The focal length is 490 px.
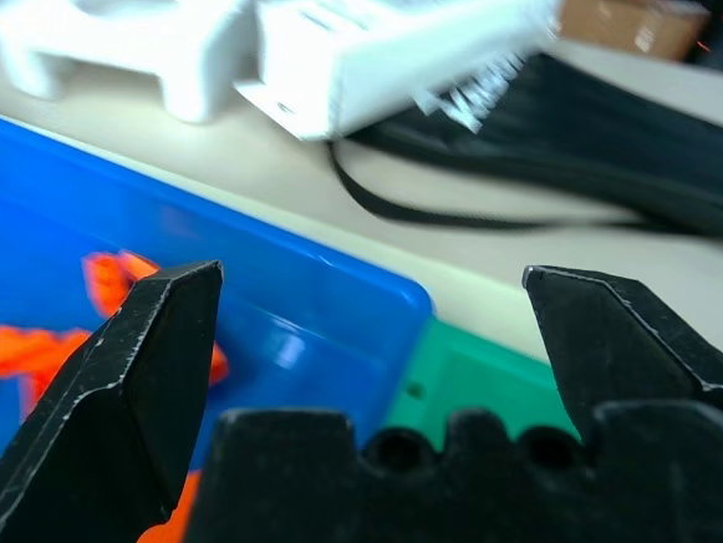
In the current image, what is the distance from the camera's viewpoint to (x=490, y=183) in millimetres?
314

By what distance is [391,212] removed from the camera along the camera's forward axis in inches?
11.32

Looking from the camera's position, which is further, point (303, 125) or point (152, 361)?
point (303, 125)

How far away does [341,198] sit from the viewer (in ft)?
0.963

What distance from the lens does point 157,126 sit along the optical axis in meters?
0.326

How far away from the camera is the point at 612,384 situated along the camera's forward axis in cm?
7.5

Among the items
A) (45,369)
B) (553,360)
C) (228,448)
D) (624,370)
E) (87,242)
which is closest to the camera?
(228,448)

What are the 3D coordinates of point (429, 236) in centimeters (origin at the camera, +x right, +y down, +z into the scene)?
(3.9, -2.0, 28.4)

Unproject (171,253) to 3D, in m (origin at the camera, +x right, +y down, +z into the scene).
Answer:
(-0.091, -0.009, 0.231)

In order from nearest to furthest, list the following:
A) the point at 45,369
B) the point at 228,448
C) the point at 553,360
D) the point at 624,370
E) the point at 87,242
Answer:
the point at 228,448, the point at 624,370, the point at 553,360, the point at 45,369, the point at 87,242

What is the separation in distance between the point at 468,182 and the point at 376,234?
78mm

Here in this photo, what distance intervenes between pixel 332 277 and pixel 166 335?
13.0 centimetres

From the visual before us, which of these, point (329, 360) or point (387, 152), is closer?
point (329, 360)

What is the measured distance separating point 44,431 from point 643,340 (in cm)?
7.6

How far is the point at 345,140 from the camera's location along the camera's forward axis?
1.063 ft

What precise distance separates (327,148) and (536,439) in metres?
0.286

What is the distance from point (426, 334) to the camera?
0.183 metres

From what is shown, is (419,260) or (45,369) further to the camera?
(419,260)

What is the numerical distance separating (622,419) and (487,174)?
273 millimetres

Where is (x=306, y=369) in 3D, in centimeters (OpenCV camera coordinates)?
(-2.4, 4.3, 21.7)

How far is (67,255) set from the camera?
249 mm

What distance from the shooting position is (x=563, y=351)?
0.090 meters

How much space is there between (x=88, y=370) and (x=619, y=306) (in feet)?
0.242
